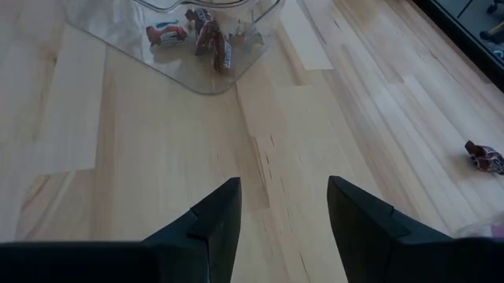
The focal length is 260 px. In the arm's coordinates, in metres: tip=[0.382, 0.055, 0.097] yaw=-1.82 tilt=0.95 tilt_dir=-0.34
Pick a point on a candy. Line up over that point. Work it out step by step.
Candy: at (167, 34)
Going straight down, the gripper lands at: (250, 243)
Gap right in the picture ≈ -0.100 m
Gap up in the picture ≈ 0.217 m
Picture right, in the arm's axes = (cos(yaw), sin(yaw)) = (cos(-1.82), sin(-1.82)) = (-0.247, -0.969)
Picture up, in the arm's axes = (-sin(yaw), cos(yaw)) = (0.969, -0.247)
Move = gap right × picture right + gap up × picture up = -0.100 × (-0.247, -0.969) + 0.217 × (0.969, -0.247) = (0.235, 0.043) m
Target = tip + move = (0.382, 0.055) + (0.235, 0.043) = (0.617, 0.098) m
Length of the move = √(0.235² + 0.043²) = 0.239 m
Already lined up (within 0.02 m)? 0.239 ≥ 0.02, so no
